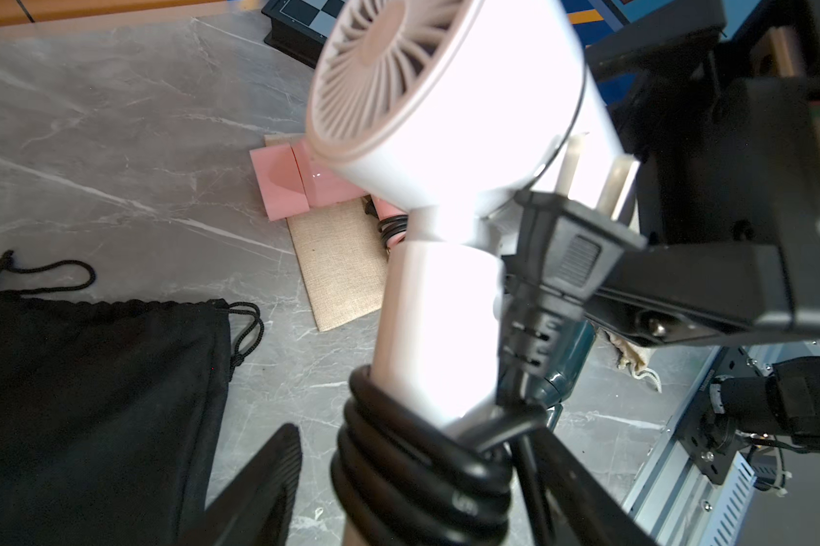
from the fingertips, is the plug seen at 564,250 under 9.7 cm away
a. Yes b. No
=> a
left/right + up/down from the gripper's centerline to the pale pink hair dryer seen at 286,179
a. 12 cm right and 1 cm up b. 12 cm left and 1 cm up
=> b
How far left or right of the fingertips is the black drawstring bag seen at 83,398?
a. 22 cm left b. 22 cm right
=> a
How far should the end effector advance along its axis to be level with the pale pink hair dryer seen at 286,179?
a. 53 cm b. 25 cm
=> b
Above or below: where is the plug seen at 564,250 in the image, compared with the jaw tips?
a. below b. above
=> b
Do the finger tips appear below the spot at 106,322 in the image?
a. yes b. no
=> a
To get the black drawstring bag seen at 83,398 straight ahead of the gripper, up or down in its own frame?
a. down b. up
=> a
